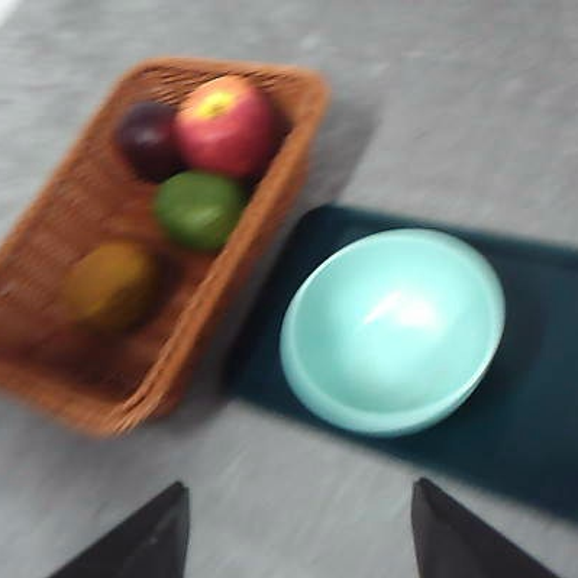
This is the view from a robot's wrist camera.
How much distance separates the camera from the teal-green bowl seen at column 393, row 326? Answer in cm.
42.0 cm.
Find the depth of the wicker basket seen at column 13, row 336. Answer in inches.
19.6 in.
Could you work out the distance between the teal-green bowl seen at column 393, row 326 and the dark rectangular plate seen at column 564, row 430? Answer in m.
0.119 m.
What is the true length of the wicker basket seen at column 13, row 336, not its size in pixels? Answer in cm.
29.7 cm.
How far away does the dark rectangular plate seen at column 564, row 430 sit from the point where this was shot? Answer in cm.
36.4 cm.
